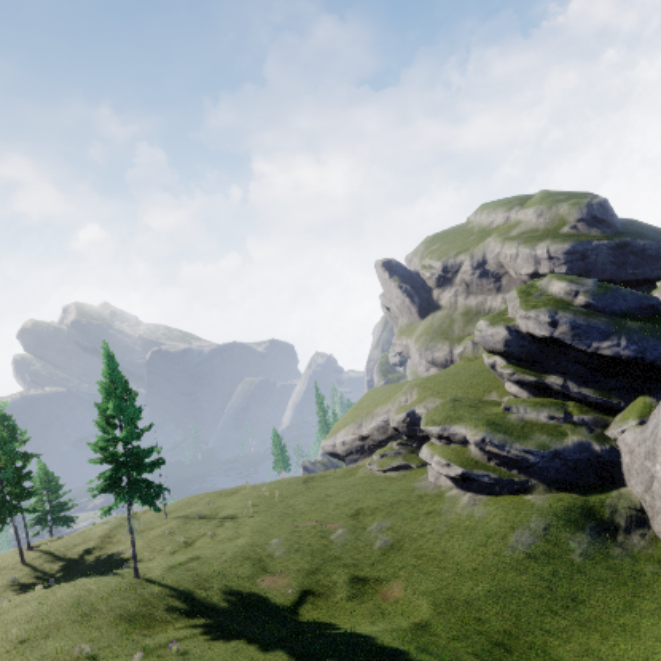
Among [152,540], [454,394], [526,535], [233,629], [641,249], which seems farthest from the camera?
[641,249]

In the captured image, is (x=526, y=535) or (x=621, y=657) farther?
(x=526, y=535)

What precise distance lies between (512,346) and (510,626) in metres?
22.7

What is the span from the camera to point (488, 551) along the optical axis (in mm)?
31673

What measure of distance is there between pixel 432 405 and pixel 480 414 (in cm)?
939

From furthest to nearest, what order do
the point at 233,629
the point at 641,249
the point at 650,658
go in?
1. the point at 641,249
2. the point at 233,629
3. the point at 650,658

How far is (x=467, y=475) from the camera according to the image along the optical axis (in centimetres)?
3842

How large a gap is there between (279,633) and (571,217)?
59266mm

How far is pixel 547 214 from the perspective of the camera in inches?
2677

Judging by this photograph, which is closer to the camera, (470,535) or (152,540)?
(470,535)

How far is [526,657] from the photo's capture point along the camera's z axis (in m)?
24.2

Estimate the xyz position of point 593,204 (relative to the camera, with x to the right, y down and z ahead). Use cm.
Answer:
(3258, -1537, 6385)

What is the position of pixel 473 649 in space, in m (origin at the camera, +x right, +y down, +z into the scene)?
(7.04, 15.70, 24.41)

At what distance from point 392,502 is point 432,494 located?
3.24 meters

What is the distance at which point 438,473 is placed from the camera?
42.2 meters

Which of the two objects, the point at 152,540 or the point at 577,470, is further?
the point at 152,540

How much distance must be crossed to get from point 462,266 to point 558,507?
149 feet

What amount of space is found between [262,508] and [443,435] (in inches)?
684

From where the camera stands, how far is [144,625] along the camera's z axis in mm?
27126

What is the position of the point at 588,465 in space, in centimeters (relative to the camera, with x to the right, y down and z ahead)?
(1869, 992, 3657)

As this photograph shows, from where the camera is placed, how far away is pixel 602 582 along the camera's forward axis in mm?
28202

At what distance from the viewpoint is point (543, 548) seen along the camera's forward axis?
31.0 metres

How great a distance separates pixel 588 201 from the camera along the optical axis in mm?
65162
